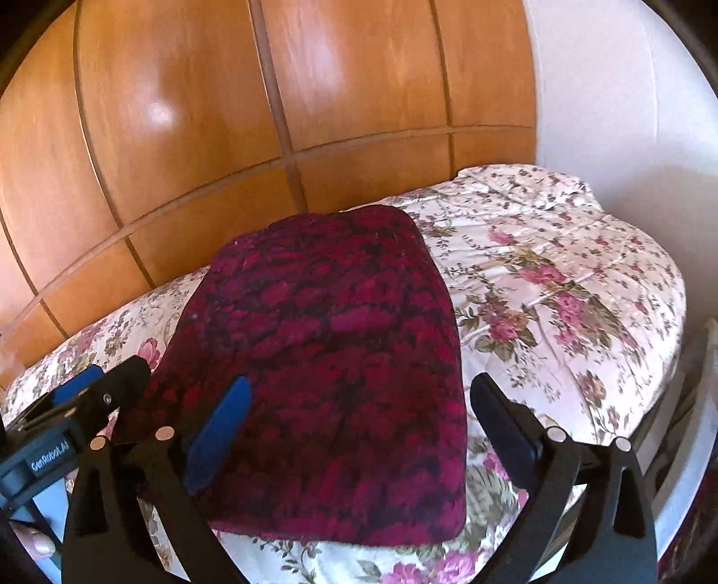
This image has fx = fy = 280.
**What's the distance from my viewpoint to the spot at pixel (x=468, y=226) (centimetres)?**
about 43.1 centimetres

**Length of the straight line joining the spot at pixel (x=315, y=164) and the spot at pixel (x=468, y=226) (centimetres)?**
about 30.4 centimetres

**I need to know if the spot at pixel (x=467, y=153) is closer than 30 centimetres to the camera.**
no

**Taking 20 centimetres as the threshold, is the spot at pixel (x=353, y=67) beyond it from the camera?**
yes

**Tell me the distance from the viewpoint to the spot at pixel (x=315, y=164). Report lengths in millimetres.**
about 483 millimetres

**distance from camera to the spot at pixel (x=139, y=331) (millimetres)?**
about 337 millimetres

